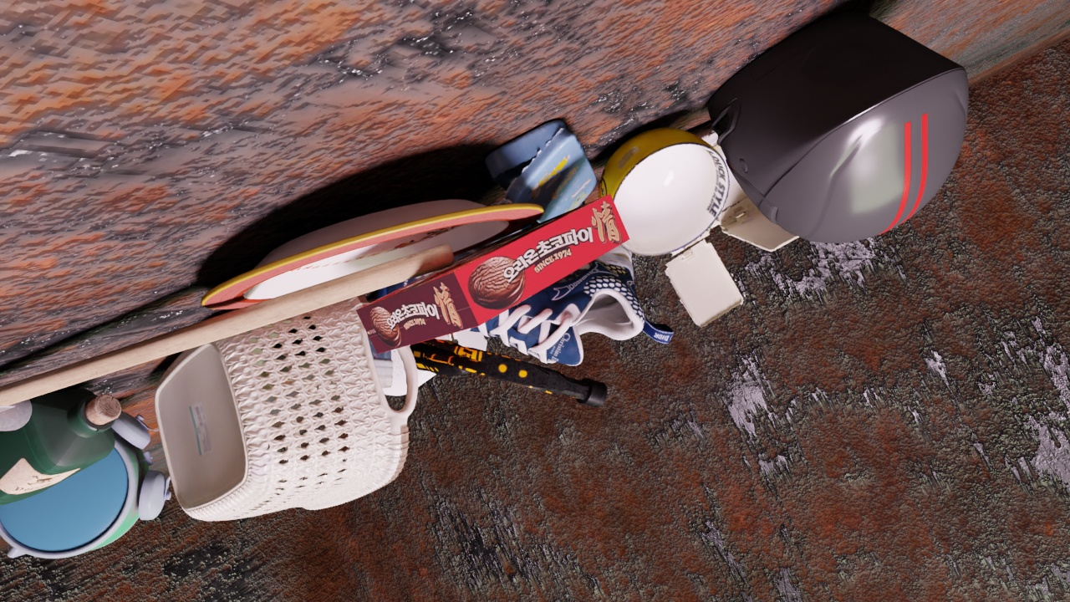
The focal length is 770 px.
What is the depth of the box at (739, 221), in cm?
77.3
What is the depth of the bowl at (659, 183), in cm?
69.7
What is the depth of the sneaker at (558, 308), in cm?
69.1
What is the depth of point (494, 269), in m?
0.535
